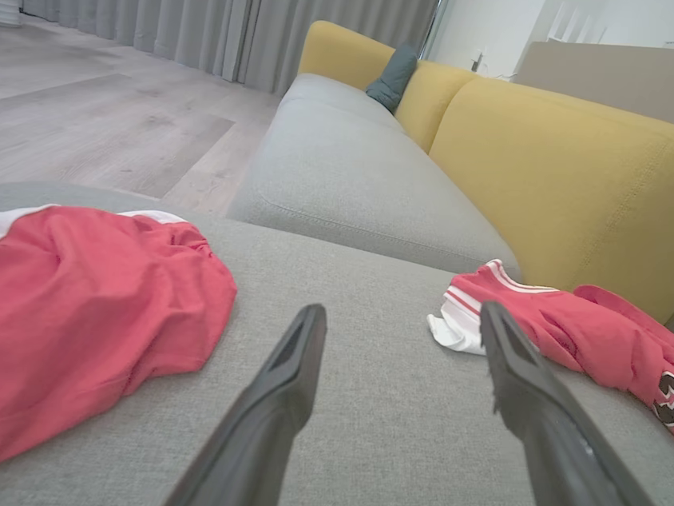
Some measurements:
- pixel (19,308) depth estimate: 7.8 in
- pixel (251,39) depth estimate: 135.9 in
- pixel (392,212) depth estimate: 27.8 in
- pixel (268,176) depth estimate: 28.2 in
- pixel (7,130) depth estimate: 54.8 in
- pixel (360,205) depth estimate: 27.2 in
